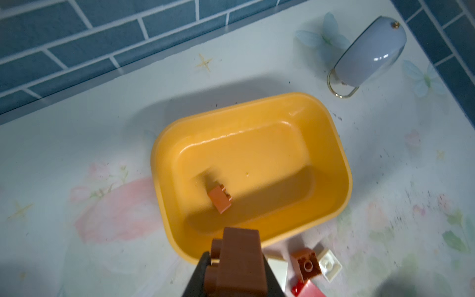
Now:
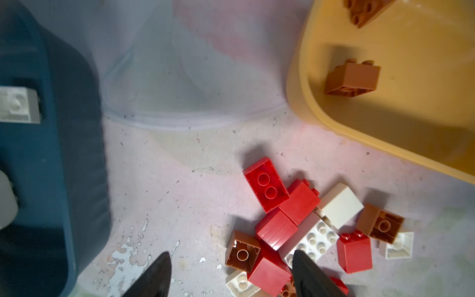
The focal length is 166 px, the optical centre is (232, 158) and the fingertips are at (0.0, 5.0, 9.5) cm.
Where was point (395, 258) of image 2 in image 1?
[336, 274]
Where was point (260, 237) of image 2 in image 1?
out of view
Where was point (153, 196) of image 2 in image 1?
out of view
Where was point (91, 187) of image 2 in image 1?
out of view
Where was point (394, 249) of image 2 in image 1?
[329, 270]
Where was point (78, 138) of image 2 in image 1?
out of view
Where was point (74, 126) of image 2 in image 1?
out of view
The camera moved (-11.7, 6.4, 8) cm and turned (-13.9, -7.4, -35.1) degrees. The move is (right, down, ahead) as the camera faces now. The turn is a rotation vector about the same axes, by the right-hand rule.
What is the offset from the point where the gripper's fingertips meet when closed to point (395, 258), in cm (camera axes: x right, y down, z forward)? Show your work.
In image 1: (336, 274)
Lens distortion: small
Without the rotation = (336, 274) rotated by (13.9, 7.4, 35.1) degrees = (279, 267)
Disparity in x = 279 - 395 = -116 px
Pixels from centre = 279 - 232 = 47 px
Depth = (focal length * move right - pixels from centre * move ahead) / disparity = (166 * (-11.7) - 47 * 8) / (-116) = (-1942.2 - 376) / (-116) = -2318.2 / (-116) = 20.0 cm
Right of the camera ~ 19.8 cm
Down from the camera ~ 11.2 cm
Offset = (right, down, depth) - fingertips = (19.8, 11.2, 20.0) - (0.0, 5.0, 9.5) = (19.8, 6.2, 10.5) cm
Between the fingers? no
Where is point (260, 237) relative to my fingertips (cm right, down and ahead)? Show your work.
In image 1: out of view, so can't triangulate
Depth by eye ~ 20.0 cm
Right of the camera ~ 3.5 cm
Down from the camera ~ 8.9 cm
Offset = (right, down, depth) - fingertips = (3.5, 8.9, 20.0) - (0.0, 5.0, 9.5) = (3.5, 3.9, 10.5) cm
Between the fingers? no
